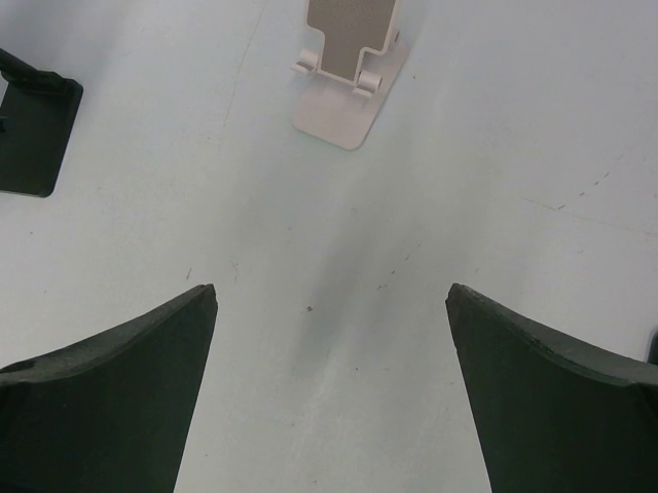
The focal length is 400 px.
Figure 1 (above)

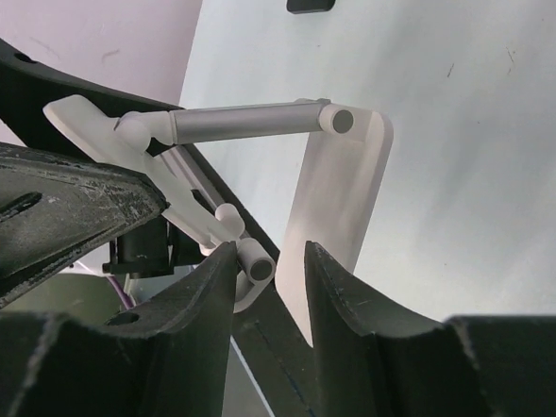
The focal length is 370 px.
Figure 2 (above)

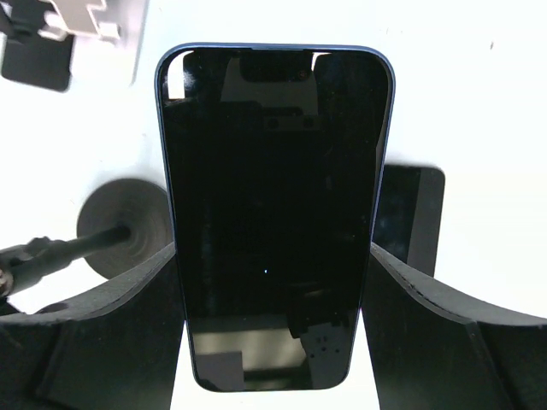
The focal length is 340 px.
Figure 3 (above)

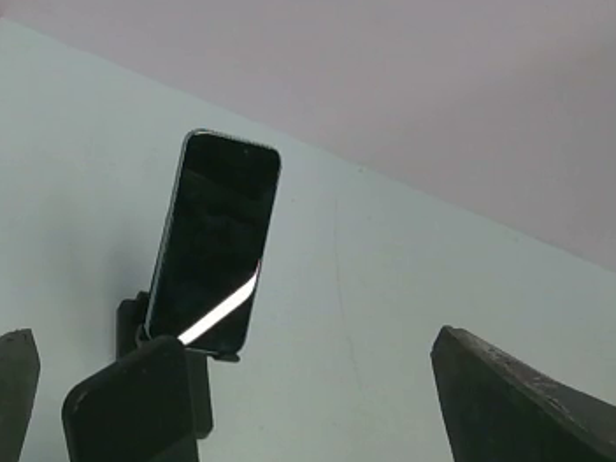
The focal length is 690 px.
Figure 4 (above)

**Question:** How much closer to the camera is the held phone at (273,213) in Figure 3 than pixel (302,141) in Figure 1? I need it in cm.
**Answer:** 23 centimeters

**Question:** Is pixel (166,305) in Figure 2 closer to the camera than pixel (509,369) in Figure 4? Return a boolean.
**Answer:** true

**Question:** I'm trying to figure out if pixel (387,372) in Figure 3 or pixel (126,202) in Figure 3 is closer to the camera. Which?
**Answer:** pixel (387,372) in Figure 3

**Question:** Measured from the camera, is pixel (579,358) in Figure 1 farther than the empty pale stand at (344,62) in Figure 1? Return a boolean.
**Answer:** false

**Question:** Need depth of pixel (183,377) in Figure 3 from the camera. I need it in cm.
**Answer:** ~37 centimeters

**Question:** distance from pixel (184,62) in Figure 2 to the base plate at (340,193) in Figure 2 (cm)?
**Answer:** ~62 centimeters

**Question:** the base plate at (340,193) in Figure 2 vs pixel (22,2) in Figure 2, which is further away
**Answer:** pixel (22,2) in Figure 2

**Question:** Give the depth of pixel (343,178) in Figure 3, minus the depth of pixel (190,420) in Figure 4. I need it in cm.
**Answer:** -23 centimeters

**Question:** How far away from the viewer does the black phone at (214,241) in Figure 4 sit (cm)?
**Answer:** ~46 centimeters

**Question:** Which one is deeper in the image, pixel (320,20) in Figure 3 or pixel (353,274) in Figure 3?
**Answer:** pixel (320,20) in Figure 3

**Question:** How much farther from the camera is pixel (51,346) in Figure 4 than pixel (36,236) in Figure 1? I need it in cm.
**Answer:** 13 centimeters

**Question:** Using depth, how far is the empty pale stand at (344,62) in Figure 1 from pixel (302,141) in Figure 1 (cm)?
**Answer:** ~8 centimeters

